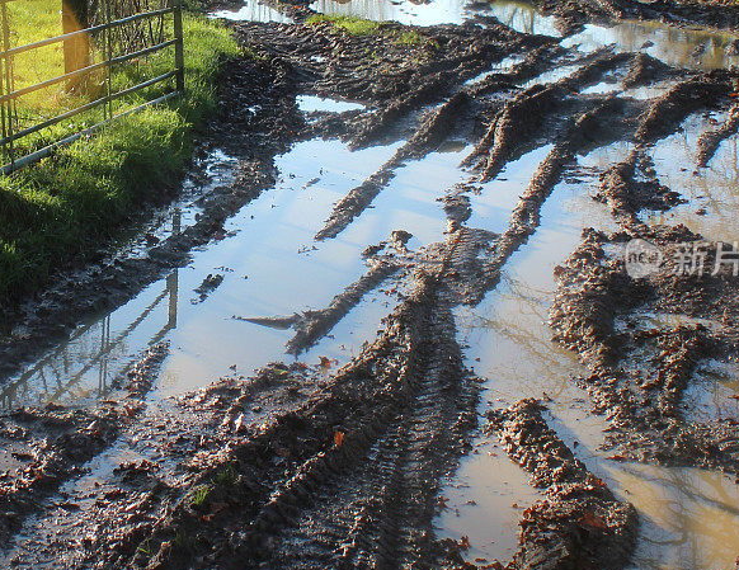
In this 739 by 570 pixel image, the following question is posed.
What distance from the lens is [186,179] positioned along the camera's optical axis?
26.1 feet

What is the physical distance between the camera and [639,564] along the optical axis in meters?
3.95

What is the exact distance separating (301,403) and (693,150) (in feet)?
20.0

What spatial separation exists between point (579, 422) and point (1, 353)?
3282 millimetres

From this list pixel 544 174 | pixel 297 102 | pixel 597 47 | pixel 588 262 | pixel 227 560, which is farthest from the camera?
pixel 597 47

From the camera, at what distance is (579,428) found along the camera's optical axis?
4.89 m

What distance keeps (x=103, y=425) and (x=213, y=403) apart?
0.58 meters

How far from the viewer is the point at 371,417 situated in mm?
4779

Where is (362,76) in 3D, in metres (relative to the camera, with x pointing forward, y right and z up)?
(11.15, -0.09, 2.60)

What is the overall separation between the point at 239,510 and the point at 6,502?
3.31 ft

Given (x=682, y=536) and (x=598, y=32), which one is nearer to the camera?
(x=682, y=536)

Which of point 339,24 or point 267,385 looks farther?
point 339,24

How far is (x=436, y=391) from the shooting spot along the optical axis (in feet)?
16.7

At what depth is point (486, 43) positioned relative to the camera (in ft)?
41.9

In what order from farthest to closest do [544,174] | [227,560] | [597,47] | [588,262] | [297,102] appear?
1. [597,47]
2. [297,102]
3. [544,174]
4. [588,262]
5. [227,560]

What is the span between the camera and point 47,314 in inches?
223

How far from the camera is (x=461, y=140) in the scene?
9.30 metres

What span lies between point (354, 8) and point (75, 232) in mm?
10769

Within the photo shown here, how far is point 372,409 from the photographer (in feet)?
15.9

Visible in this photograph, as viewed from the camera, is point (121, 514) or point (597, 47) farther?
point (597, 47)

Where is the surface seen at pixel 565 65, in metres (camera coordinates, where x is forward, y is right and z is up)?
(12.12, 2.68, 3.00)

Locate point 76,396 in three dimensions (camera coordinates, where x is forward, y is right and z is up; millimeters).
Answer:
(4958, -1589, -606)

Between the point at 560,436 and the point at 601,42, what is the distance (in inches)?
398
